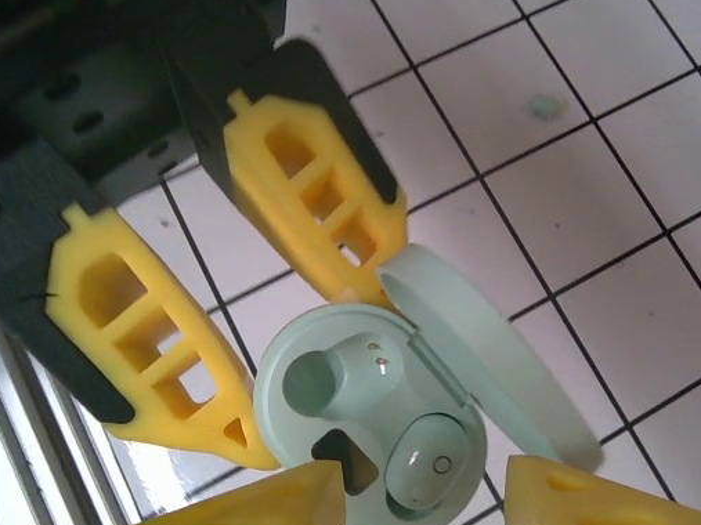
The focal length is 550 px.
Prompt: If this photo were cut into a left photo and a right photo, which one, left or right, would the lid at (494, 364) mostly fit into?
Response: Right.

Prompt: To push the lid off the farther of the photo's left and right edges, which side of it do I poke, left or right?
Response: Right.

